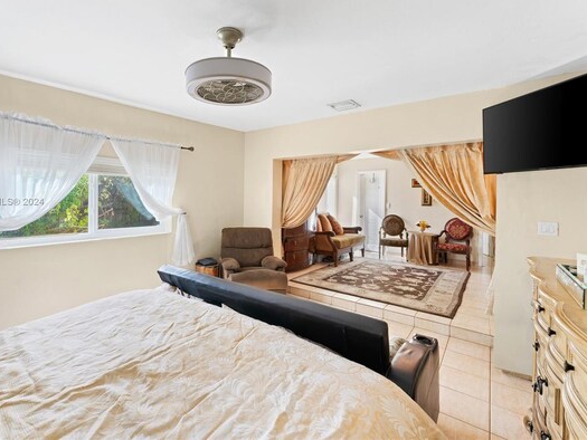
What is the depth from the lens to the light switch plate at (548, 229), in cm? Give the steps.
Opposite edges: (536, 228), (559, 229)
Real span across the line of sight ≈ 18.0 cm
Apparent span = √((559 - 536)² + (229 - 228)²) = 23 px
Focal length ≈ 290 px
Depth = focal length × real span / apparent span = 290 × 18.0 / 23 = 227.0 cm
